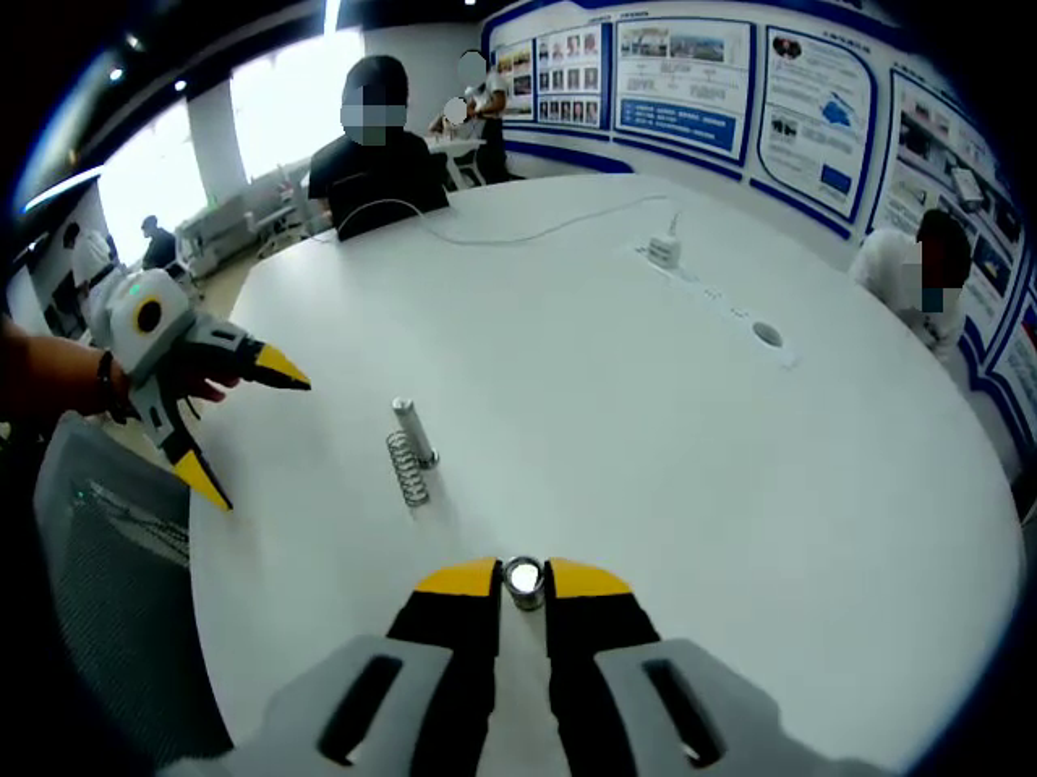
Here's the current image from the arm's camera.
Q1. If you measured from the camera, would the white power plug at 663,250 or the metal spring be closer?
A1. metal spring

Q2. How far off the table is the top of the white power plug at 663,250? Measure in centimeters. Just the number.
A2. 3.9

